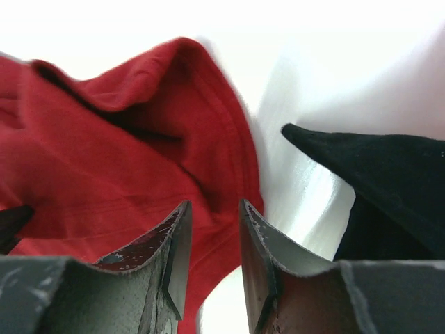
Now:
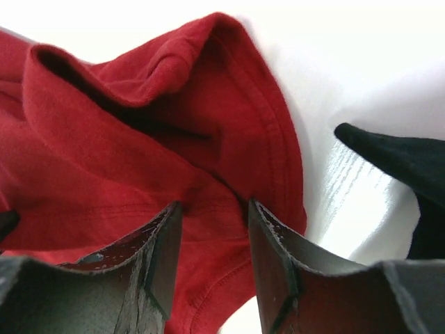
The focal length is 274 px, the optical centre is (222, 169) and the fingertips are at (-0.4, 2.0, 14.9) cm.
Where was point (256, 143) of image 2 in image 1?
[218, 142]
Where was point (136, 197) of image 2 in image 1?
[124, 192]
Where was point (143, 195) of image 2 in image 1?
[130, 190]
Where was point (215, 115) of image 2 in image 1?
[182, 120]
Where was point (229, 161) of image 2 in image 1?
[196, 159]
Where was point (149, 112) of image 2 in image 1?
[125, 118]
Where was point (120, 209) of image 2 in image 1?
[111, 204]
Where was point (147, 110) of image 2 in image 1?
[123, 116]
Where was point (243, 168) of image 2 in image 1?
[208, 165]
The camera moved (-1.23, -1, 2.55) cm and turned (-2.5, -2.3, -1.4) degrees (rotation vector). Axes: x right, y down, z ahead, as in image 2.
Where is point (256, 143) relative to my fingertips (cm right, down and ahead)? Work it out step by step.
In image 1: (218, 142)
Lens distortion: small
With the camera's turn undone = (218, 142) rotated by (2.5, 2.3, 1.4) degrees = (230, 130)
Parallax in x = 230 − 256 = -26 px
Pixels from centre = 230 − 222 = 8 px
Depth = (focal length × move right − pixels from centre × move ahead) ÷ parallax = (274 × (-1.23) − 8 × 2.55) ÷ (-26) = (-337.02 − 20.4) ÷ (-26) = -357.42 ÷ (-26) = 13.7 cm
Right of the camera = (x − centre x) × depth ÷ focal length = (256 − 222) × 13.7 ÷ 274 = 1.7 cm
Down from the camera = (y − centre y) × depth ÷ focal length = (143 − 169) × 13.7 ÷ 274 = -1.3 cm
Offset = (right, down, depth) − fingertips = (1.7, -1.3, 13.7) − (-0.4, 2.0, 14.9) = (2.1, -3.3, -1.2) cm
Would closing now pinch that exact spot? no
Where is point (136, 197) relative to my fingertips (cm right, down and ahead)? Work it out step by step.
In image 1: (124, 192)
Lens distortion: small
With the camera's turn undone = (124, 192) rotated by (2.5, 2.3, 1.4) degrees = (136, 178)
Parallax in y = 178 − 197 = -19 px
Pixels from centre = 178 − 169 = 9 px
Depth = (focal length × move down − pixels from centre × move ahead) ÷ parallax = (274 × (-1) − 9 × 2.55) ÷ (-19) = (-274 − 22.95) ÷ (-19) = -296.95 ÷ (-19) = 15.6 cm
Right of the camera = (x − centre x) × depth ÷ focal length = (136 − 222) × 15.6 ÷ 274 = -4.9 cm
Down from the camera = (y − centre y) × depth ÷ focal length = (197 − 169) × 15.6 ÷ 274 = 1.6 cm
Offset = (right, down, depth) − fingertips = (-4.9, 1.6, 15.6) − (-0.4, 2.0, 14.9) = (-4.5, -0.4, 0.7) cm
Would closing now pinch that exact spot? maybe
